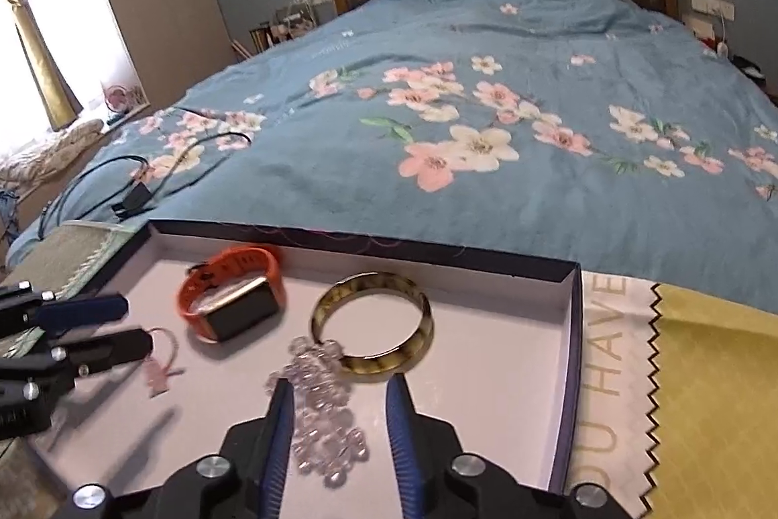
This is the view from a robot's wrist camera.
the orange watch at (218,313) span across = 62 mm.
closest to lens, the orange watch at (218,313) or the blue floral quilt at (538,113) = The orange watch.
